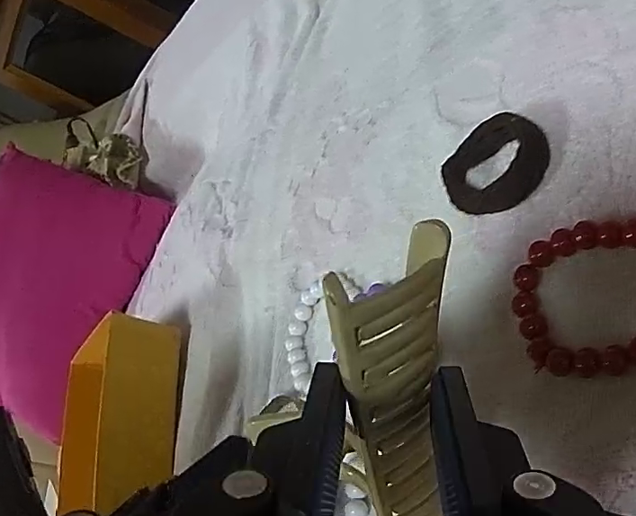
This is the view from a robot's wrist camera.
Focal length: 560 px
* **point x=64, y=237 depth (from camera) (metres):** 0.703
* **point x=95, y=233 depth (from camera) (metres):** 0.701
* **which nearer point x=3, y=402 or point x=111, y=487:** point x=111, y=487
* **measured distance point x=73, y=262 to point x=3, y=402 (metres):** 0.239
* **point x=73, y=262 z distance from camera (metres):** 0.691
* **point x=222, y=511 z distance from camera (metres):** 0.072
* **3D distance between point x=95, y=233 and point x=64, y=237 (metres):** 0.050
